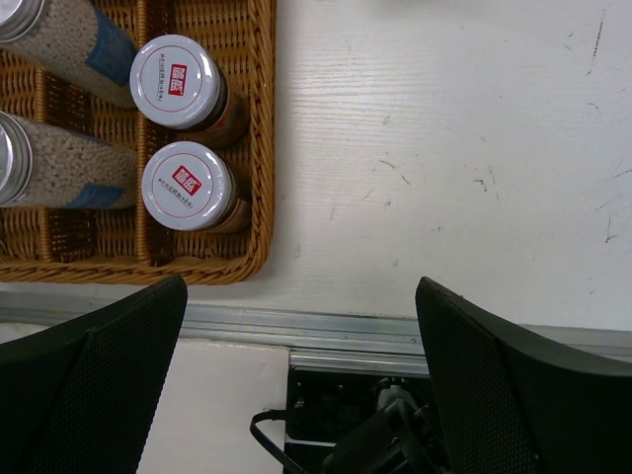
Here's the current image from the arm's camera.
With 30 cm more along my pointing direction, would I still be short of the wicker tray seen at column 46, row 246?

No.

Find the left/right offset of the jar seen at column 181, row 89 relative to the tips of the gripper. (Unit: cm)

8.7 cm left.

How far past the fingertips, in the pointing direction, is the jar seen at column 181, row 89? (Unit: cm)

About 16.4 cm.

how much left or right till im lined up with the wicker tray
(Unit: cm)

22.1 cm left.

